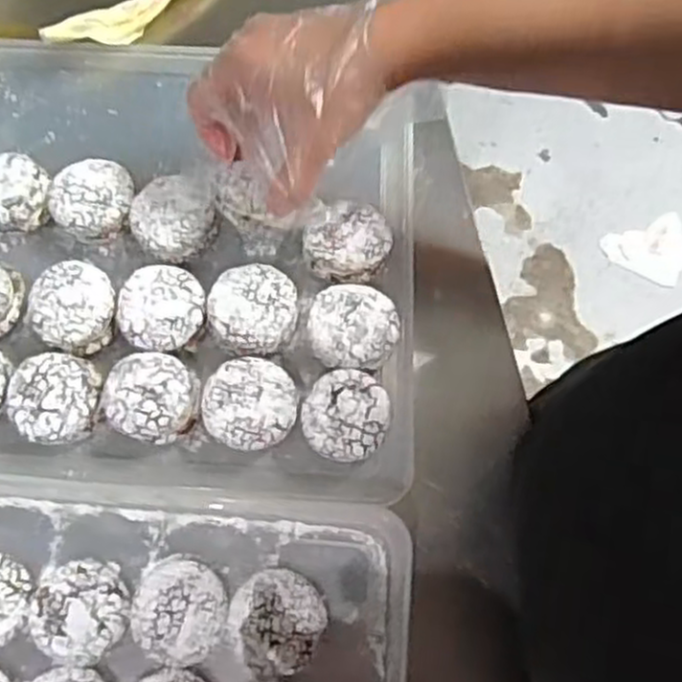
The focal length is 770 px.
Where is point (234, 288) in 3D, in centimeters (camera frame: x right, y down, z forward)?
(-6.1, -2.9, 42.8)

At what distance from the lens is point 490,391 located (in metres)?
0.460

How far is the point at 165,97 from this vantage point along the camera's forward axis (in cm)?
50.3

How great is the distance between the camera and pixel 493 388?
46.1 centimetres

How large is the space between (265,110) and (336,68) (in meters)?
0.045

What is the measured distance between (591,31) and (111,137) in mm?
295

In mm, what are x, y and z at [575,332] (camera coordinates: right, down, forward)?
(393, -13, 1329)

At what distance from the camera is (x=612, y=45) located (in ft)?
1.165

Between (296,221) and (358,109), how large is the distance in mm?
69

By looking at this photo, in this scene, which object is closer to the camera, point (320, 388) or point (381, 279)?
point (320, 388)

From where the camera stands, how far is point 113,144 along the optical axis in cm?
48.9

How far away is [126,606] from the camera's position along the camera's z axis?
0.385 meters

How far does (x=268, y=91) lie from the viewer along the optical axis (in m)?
0.386

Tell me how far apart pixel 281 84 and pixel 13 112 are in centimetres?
21.6

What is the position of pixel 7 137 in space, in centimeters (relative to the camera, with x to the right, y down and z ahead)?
(-21.8, -13.2, 48.6)

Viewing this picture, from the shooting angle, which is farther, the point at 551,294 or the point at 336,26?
the point at 551,294

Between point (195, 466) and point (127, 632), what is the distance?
0.092m

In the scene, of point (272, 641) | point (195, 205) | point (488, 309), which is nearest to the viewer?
point (272, 641)

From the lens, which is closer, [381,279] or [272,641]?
[272,641]

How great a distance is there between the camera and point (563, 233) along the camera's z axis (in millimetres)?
1388

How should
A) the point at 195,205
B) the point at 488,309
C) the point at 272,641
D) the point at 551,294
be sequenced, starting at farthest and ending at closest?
1. the point at 551,294
2. the point at 488,309
3. the point at 195,205
4. the point at 272,641

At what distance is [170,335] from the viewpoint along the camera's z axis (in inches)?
16.61

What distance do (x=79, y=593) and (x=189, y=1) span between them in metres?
0.403
